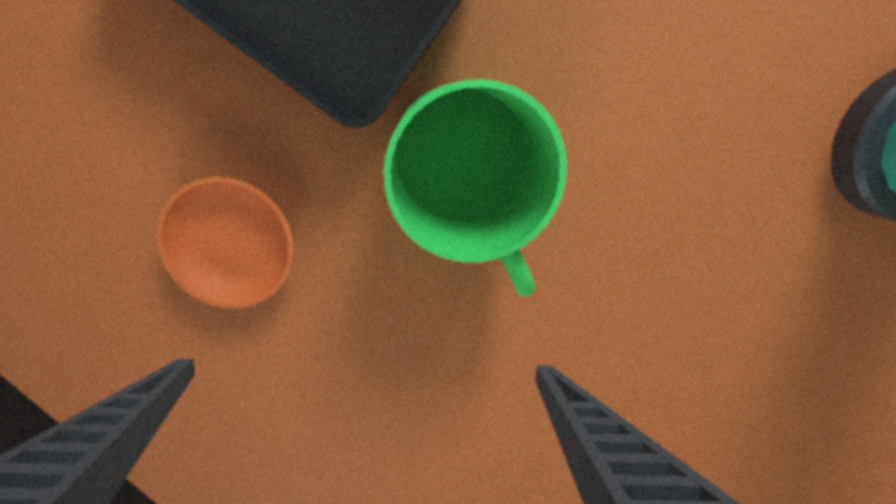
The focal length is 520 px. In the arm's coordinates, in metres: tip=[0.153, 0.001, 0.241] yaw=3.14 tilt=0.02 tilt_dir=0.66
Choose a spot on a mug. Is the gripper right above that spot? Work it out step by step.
Mug: pixel (477, 173)
Going straight down, the gripper lands at: (392, 214)
Gap right in the image ≈ 0.050 m
Gap up in the image ≈ 0.027 m
Image right, in the arm's axes = (cos(yaw), sin(yaw)) = (cos(3.14), sin(3.14)) = (-1.000, 0.002)
Image up, in the arm's axes = (-sin(yaw), cos(yaw)) = (-0.002, -1.000)
Move = gap right * image right + gap up * image up = 0.050 * (-1.000, 0.002) + 0.027 * (-0.002, -1.000) = (-0.050, -0.027) m
Target = tip + move = (0.153, 0.001) + (-0.050, -0.027) = (0.103, -0.026) m
Length of the move = sqrt((-0.050)^2 + (-0.027)^2) = 0.057 m
Lined up (within 0.02 m)? 0.057 >= 0.02, so no
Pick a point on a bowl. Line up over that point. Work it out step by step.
Bowl: pixel (225, 241)
Going straight down, the gripper lands at: (392, 214)
Gap right in the image ≈ -0.104 m
Gap up in the image ≈ -0.018 m
Image right, in the arm's axes = (cos(yaw), sin(yaw)) = (cos(3.14), sin(3.14)) = (-1.000, 0.002)
Image up, in the arm's axes = (-sin(yaw), cos(yaw)) = (-0.002, -1.000)
Move = gap right * image right + gap up * image up = -0.104 * (-1.000, 0.002) + (-0.018) * (-0.002, -1.000) = (0.104, 0.018) m
Target = tip + move = (0.153, 0.001) + (0.104, 0.018) = (0.257, 0.019) m
Length of the move = sqrt(0.104^2 + 0.018^2) = 0.106 m
Lined up to begin with (within 0.02 m)? 0.106 >= 0.02, so no
